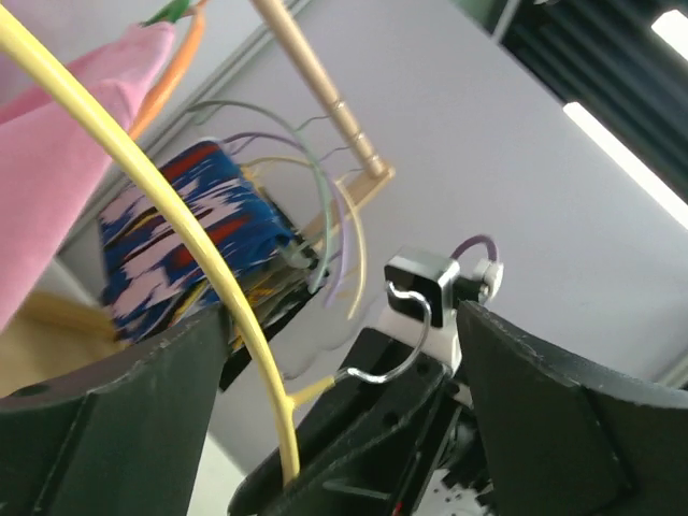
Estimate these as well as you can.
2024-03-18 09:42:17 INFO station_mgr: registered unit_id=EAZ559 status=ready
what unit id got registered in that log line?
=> the registered unit id is EAZ559.
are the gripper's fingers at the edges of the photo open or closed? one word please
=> open
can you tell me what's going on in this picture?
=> a robot gripper's view shows a yellow hanger with its hook by another black robot gripper, with pink cloth, a colorful patterned fabric and more hangers on a wooden rod nearby.
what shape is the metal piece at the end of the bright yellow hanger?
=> a curved hook
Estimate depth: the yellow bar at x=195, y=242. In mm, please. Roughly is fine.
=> about 109 mm
